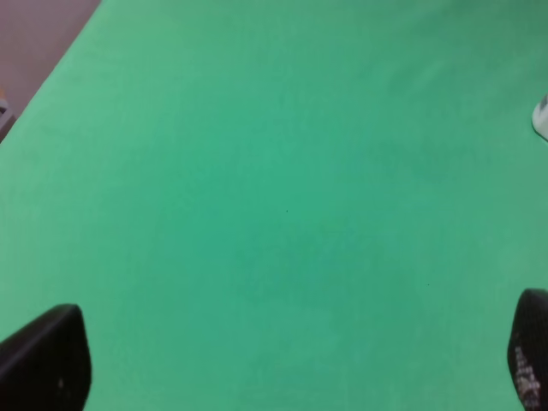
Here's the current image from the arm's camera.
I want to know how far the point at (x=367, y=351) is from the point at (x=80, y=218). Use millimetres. about 220 millimetres
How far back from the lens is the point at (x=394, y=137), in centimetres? about 45.0 centimetres
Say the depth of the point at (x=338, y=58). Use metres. about 0.489 metres
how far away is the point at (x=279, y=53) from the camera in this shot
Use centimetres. about 48.2 centimetres
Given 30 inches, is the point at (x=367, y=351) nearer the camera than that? yes
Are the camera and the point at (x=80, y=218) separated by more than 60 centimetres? no
